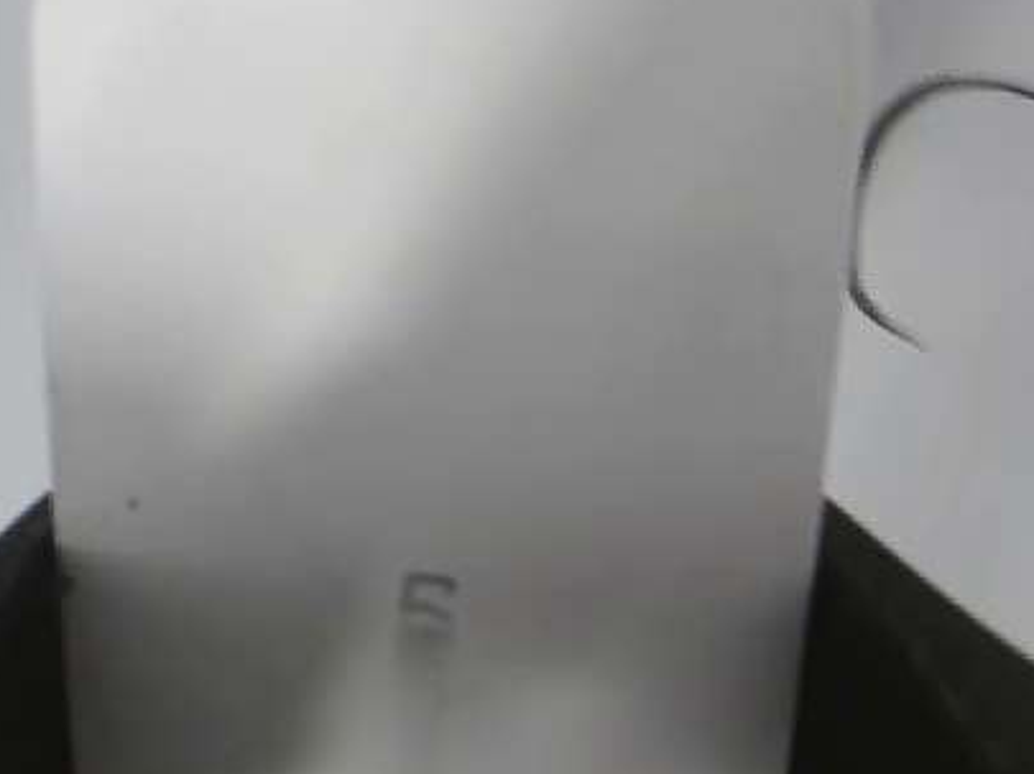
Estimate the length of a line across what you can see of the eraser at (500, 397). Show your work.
Actual span ≈ 6.0 cm
Edges: (49, 397), (831, 397)
Span in pixels = 831 - 49 = 782 px
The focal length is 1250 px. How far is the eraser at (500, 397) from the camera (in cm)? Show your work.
Distance = focal length * actual span / span in pixels = 1250 * 6.0 / 782 = 9.6 cm
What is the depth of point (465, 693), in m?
0.101
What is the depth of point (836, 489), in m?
0.262
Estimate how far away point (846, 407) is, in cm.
25.9
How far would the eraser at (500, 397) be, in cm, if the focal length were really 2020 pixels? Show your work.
Distance = focal length * actual span / span in pixels = 2020 * 6.0 / 782 = 15.5 cm
